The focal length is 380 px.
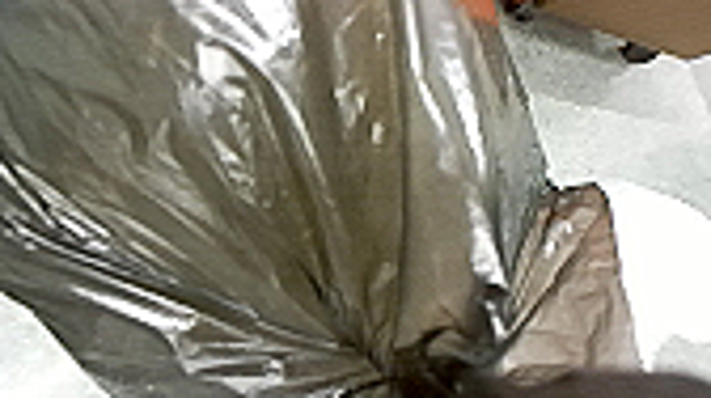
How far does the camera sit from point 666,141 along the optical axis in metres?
1.096

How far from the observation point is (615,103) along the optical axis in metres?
1.007

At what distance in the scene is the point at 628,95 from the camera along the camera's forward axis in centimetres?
105.4

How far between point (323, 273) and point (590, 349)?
0.101 meters

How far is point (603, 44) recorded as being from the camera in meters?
1.049

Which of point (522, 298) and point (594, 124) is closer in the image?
point (522, 298)

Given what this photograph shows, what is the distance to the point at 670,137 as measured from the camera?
1.112 meters

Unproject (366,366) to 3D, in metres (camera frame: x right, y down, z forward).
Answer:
(0.004, 0.059, 0.136)

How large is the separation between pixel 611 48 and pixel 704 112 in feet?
1.669

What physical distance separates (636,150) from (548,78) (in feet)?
1.137

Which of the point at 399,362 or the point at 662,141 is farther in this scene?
the point at 662,141

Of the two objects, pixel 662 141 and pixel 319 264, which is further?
pixel 662 141

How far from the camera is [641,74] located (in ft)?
3.676

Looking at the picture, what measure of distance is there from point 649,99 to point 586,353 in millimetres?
1278

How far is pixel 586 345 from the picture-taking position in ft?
0.452

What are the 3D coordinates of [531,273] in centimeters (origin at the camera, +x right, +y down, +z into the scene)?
(5.9, 2.5, 12.9)

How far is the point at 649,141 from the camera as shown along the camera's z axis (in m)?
1.047

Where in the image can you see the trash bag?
[264,158]
